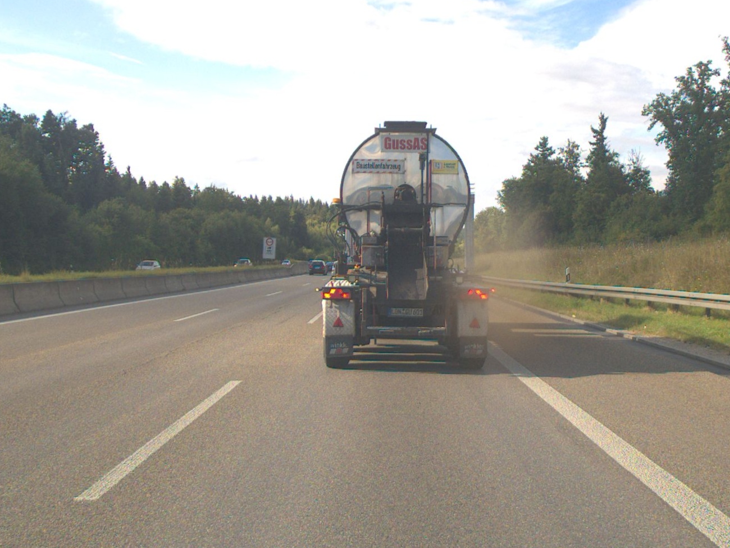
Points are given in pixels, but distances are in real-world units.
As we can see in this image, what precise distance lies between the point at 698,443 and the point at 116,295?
2966cm

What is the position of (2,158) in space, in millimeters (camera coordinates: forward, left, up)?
(76675, 30171, 9207)

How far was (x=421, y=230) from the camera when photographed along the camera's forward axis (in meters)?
13.5

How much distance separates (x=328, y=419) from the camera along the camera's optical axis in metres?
9.02

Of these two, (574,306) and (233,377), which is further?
(574,306)

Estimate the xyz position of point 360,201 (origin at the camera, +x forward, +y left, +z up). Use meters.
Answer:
(13.74, 0.07, 1.05)

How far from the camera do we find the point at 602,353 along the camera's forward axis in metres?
15.8

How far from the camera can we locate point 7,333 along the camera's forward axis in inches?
749

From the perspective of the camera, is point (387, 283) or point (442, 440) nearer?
point (442, 440)

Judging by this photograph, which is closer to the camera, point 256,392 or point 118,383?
point 256,392

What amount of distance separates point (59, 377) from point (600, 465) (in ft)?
25.0

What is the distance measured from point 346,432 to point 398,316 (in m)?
4.91

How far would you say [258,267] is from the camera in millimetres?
76057

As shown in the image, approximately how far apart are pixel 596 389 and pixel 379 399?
9.53ft

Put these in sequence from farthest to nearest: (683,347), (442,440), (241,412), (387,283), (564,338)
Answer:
(564,338) > (683,347) > (387,283) > (241,412) > (442,440)

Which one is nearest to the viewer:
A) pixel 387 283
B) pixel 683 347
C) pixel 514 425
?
pixel 514 425

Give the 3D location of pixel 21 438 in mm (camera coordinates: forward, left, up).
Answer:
(7945, 2954, -1348)

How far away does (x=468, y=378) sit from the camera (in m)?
12.4

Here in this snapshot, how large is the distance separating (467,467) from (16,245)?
7887 cm

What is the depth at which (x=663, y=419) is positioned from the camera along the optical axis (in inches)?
358

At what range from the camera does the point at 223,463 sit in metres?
7.09

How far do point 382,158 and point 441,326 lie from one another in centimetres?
261

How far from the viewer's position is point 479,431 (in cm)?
833
